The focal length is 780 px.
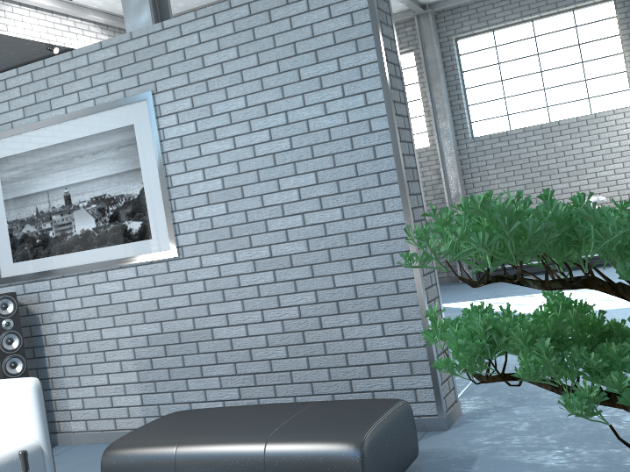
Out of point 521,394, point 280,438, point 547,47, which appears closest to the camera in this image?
point 280,438

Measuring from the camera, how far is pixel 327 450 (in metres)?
3.04

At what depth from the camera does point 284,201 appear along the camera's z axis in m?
4.34

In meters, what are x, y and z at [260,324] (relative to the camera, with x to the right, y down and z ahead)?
(-0.31, 0.50, 4.47)

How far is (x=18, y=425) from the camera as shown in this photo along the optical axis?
3721 millimetres

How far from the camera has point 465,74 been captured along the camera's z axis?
11.3 m

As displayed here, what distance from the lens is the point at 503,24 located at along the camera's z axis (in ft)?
35.7

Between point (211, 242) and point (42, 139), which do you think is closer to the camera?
point (211, 242)

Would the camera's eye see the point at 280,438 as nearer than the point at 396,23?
Yes

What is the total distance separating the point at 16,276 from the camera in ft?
17.0

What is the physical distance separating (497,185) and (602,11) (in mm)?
2722

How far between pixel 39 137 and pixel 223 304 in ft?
5.55

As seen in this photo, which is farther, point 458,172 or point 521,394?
point 458,172

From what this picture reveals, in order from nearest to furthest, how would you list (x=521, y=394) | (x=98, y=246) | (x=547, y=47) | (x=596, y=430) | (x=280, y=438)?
(x=280, y=438) → (x=596, y=430) → (x=521, y=394) → (x=98, y=246) → (x=547, y=47)

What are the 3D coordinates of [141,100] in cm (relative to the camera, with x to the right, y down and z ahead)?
(-105, -82, 466)

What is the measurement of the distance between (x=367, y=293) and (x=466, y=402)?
96 cm

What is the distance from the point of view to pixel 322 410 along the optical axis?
345 centimetres

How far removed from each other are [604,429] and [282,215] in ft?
6.41

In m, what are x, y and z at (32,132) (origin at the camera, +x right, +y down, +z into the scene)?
(-1.85, -0.67, 5.03)

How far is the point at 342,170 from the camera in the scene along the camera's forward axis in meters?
4.19

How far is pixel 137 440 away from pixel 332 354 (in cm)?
123

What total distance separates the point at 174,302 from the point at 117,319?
451 mm

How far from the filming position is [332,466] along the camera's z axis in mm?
3015
